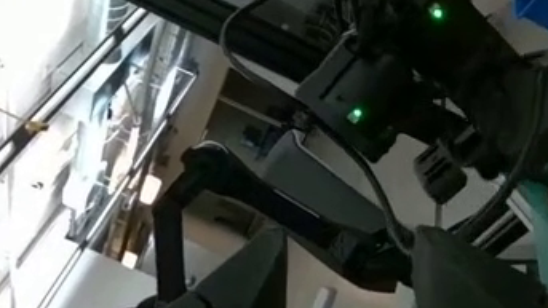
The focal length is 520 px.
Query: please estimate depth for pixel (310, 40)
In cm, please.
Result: approx. 53.2 cm
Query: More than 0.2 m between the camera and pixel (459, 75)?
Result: yes
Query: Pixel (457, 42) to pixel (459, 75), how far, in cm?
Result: approx. 2.4 cm
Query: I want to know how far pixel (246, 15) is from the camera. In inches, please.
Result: approx. 20.7 in
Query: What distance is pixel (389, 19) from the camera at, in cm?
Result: approx. 33.5 cm
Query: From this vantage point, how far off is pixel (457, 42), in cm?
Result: approx. 34.0 cm
